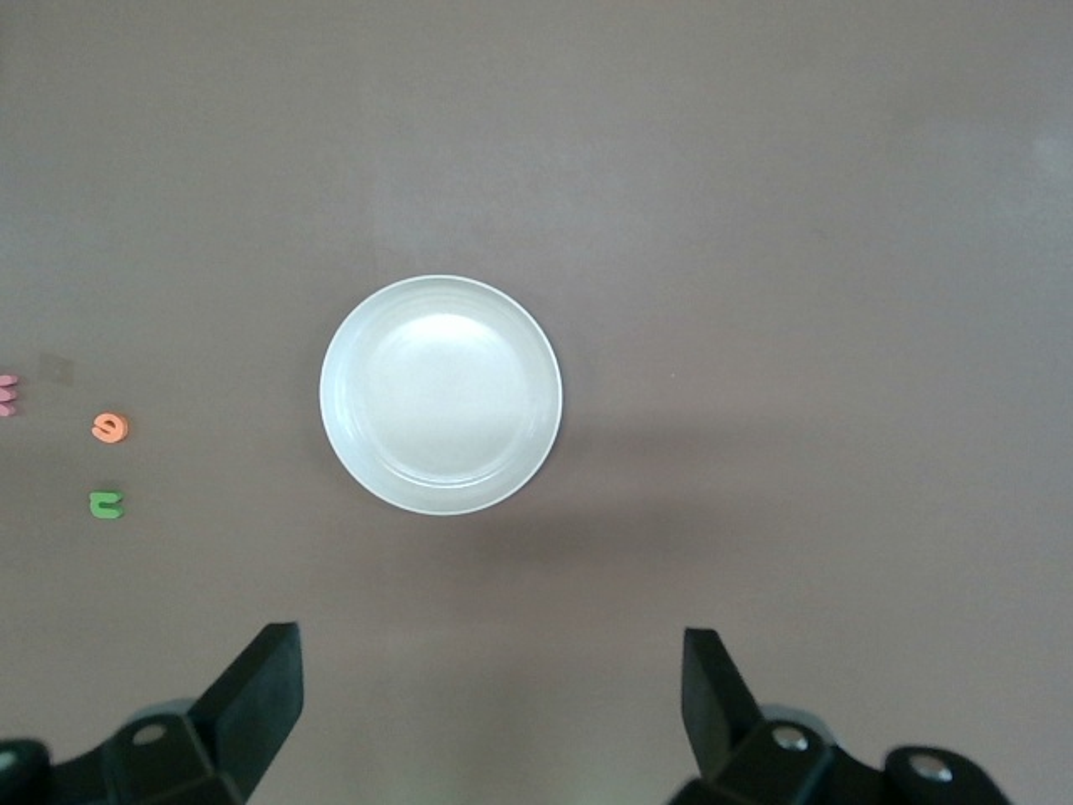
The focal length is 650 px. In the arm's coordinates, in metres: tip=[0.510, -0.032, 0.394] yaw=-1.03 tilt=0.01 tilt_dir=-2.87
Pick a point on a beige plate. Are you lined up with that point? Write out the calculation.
Beige plate: at (441, 394)
Going straight down, the gripper lands at: (525, 416)
Gap right in the image ≈ -0.070 m
Gap up in the image ≈ 0.019 m
Image right, in the arm's axes = (cos(yaw), sin(yaw)) = (cos(-1.03), sin(-1.03)) = (0.515, -0.857)
Image up, in the arm's axes = (-sin(yaw), cos(yaw)) = (0.857, 0.515)
Move = gap right · image right + gap up · image up = -0.070 · (0.515, -0.857) + 0.019 · (0.857, 0.515) = (-0.020, 0.070) m
Target = tip + move = (0.510, -0.032) + (-0.020, 0.070) = (0.490, 0.038) m
Distance to move = √((-0.020)² + 0.070²) = 0.073 m
Lined up (within 0.02 m)? 0.073 ≥ 0.02, so no
